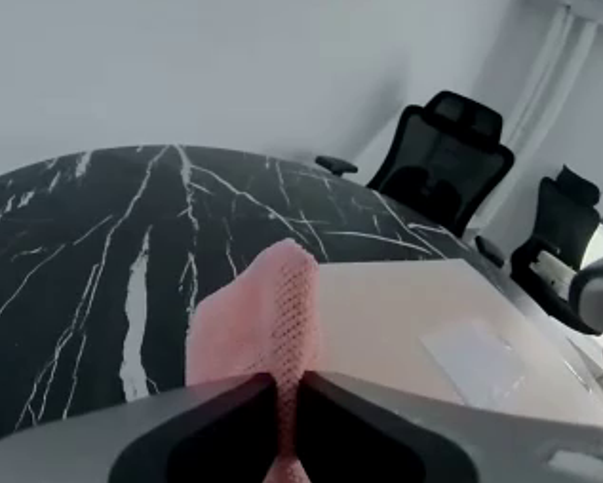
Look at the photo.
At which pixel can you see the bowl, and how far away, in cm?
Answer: Not visible
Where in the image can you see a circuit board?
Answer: Not visible
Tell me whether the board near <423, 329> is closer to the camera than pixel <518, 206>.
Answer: Yep
